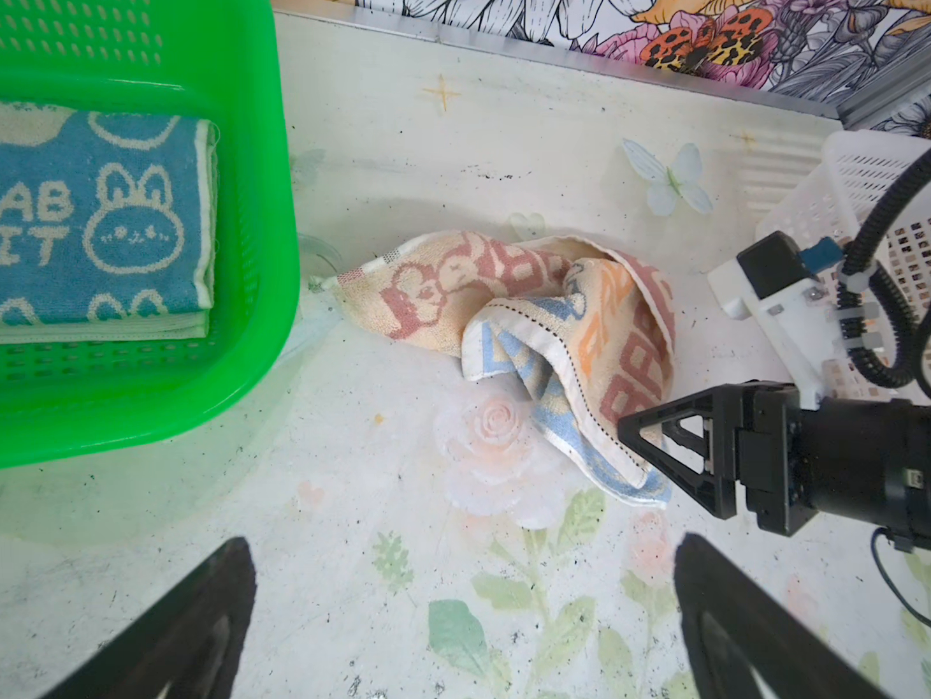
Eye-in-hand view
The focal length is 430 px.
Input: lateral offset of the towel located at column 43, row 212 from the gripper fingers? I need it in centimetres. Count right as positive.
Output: -23.7
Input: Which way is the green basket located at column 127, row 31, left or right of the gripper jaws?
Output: left
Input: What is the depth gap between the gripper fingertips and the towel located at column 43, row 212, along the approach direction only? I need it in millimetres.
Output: 184
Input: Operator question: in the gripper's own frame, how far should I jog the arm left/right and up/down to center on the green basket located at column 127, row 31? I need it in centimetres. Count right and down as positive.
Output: (-20.5, -11.7)
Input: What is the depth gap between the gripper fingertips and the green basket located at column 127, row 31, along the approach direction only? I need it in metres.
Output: 0.252
